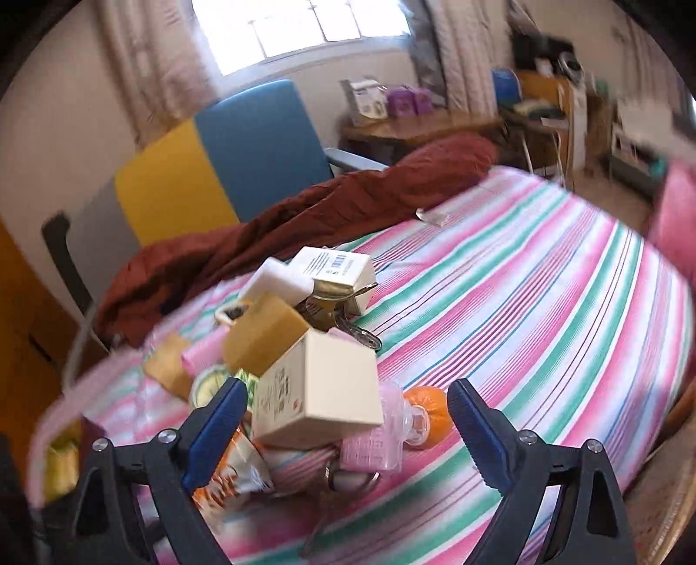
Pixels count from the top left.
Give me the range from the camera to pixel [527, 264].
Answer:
About 284 millimeters.
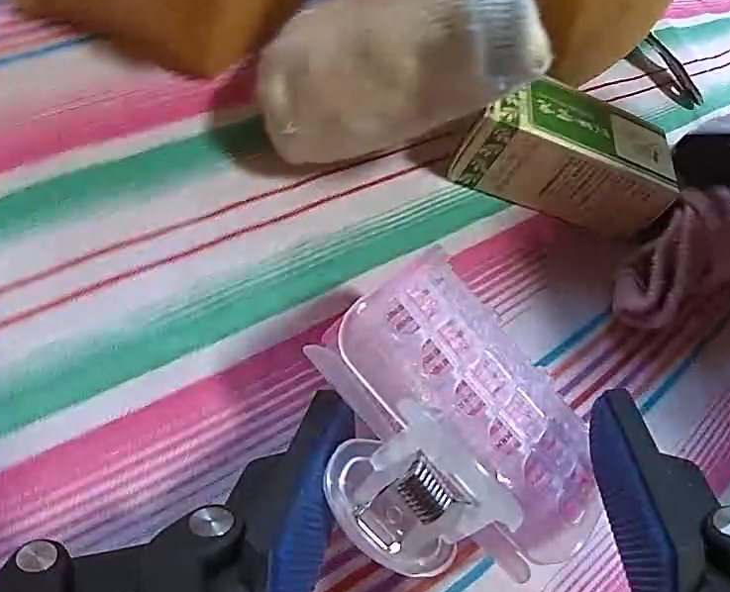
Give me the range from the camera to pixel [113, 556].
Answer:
About 81 millimeters.
